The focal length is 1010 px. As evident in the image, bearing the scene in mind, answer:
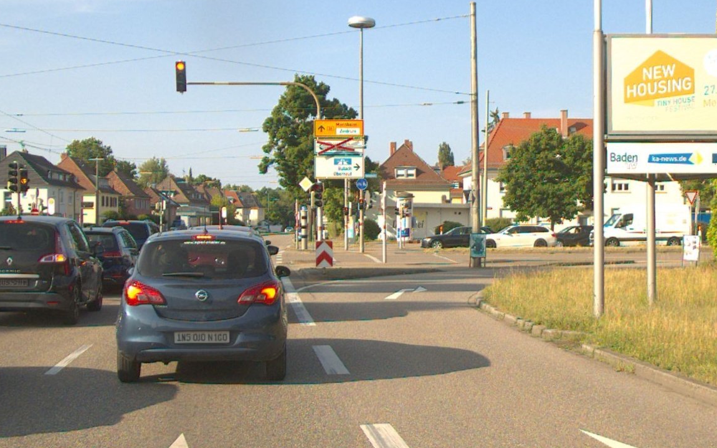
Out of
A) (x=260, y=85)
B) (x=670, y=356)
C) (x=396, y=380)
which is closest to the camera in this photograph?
(x=396, y=380)

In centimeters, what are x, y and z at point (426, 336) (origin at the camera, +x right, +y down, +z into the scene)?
(99, 156, 1459)

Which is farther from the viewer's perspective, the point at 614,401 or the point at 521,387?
the point at 521,387

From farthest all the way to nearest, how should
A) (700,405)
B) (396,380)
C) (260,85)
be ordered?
1. (260,85)
2. (396,380)
3. (700,405)

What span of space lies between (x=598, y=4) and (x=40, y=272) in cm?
941

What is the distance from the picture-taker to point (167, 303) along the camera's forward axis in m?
9.78

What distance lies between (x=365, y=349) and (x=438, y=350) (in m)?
0.96

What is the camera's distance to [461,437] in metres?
7.55

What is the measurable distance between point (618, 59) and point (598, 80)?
46 centimetres

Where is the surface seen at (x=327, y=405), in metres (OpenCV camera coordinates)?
(-0.27, 1.53, 8.92)

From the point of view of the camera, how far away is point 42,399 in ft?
30.2

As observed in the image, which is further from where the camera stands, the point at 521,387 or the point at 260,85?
the point at 260,85

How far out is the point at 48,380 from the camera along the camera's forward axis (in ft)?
33.5

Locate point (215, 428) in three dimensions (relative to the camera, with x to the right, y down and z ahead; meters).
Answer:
(-1.09, 1.50, 7.79)

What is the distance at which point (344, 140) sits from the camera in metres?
39.5

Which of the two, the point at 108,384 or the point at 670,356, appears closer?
the point at 108,384

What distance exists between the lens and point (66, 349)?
42.2 ft

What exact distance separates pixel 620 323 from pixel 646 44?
4.42 meters

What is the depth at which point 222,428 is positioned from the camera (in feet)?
25.6

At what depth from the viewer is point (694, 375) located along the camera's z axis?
10.2m

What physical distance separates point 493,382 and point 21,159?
33.2 m

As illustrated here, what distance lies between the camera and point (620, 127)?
15.6 meters

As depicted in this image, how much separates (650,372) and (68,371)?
6321 mm
